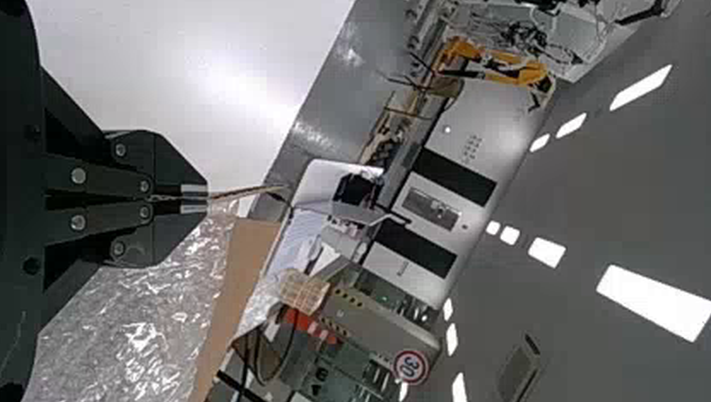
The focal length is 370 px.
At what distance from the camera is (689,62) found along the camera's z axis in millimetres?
3854

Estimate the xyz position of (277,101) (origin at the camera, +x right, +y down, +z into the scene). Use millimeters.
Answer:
(-107, -136, 506)

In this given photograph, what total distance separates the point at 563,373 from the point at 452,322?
207.53 inches

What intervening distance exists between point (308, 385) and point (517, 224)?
306.59 inches

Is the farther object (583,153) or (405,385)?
(405,385)

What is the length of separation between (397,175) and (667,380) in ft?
27.826

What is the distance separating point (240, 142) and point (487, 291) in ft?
22.994

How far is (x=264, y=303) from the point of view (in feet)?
4.042

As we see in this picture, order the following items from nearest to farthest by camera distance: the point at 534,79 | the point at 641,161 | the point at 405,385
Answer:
the point at 641,161 < the point at 534,79 < the point at 405,385

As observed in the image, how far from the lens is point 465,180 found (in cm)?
1046.7

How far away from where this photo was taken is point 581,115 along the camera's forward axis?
6.755m

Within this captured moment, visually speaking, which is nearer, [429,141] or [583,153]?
[583,153]

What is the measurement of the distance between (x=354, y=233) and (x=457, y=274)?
373.84 inches

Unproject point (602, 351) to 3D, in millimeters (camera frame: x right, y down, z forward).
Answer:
(1886, 1151, 2802)

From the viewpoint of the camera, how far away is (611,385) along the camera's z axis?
253.9 centimetres

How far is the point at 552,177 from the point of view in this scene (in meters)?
6.595

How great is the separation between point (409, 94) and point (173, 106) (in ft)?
16.804

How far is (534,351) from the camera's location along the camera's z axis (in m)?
3.830

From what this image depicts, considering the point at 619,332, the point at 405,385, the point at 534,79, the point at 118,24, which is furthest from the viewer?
the point at 405,385

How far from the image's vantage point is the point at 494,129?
10281 millimetres

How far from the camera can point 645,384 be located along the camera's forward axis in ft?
7.435

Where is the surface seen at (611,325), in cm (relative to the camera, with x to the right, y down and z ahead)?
(200.1, 97.9, 287.1)

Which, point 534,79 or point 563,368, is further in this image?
point 534,79
